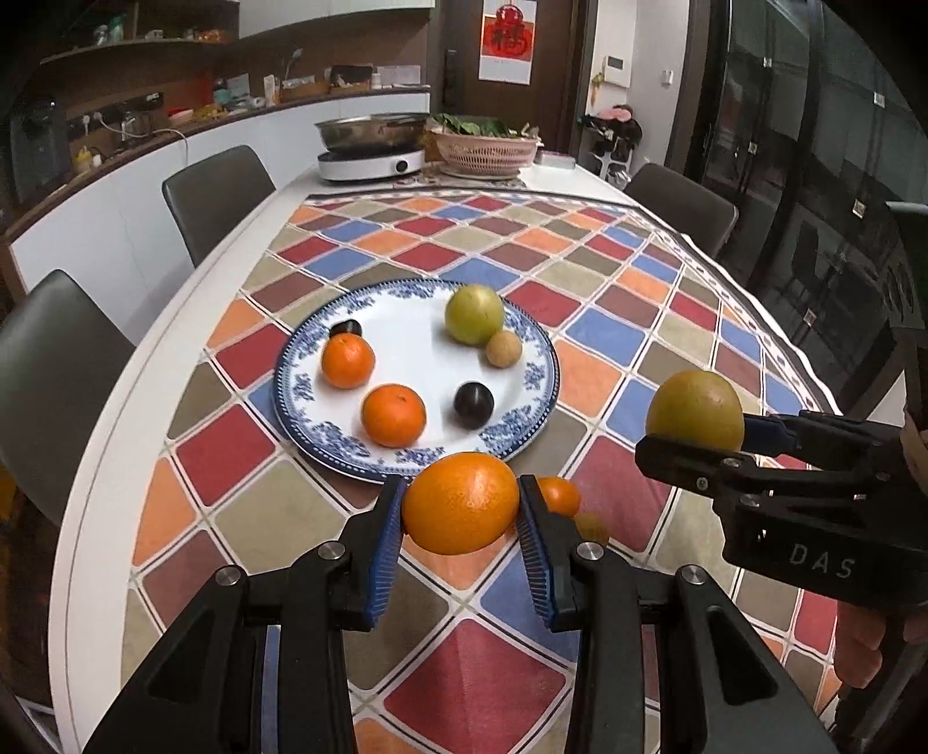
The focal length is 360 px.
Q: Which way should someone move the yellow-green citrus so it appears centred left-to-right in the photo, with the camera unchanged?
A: left
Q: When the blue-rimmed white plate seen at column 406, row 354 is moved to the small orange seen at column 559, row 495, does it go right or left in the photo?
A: right
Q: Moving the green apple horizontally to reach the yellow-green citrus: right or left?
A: right
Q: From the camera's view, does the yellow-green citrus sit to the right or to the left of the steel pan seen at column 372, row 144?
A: right
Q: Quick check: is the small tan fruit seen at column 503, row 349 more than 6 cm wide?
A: no
